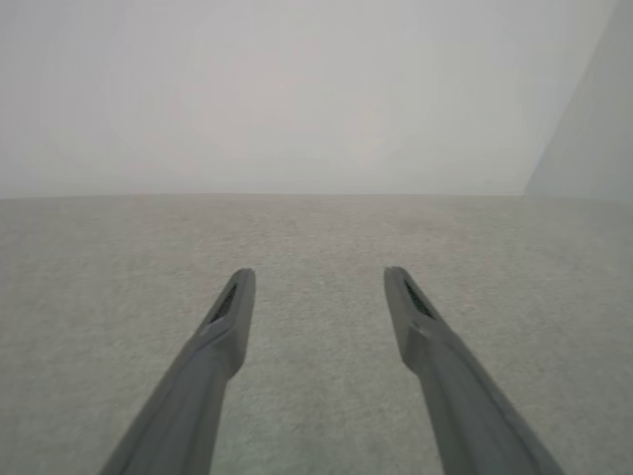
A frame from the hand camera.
> How far away does pixel (378, 163) sit from the point where this was shot?
Pixel (378, 163) has a depth from the camera of 57.8 cm.
> So is pixel (81, 236) further from the camera than 18 cm, would you say? (yes/no)
yes
> Figure out whether pixel (121, 310) or pixel (417, 115) is nearer the camera.
From the camera's viewpoint, the closer of pixel (417, 115) and pixel (121, 310) is pixel (121, 310).
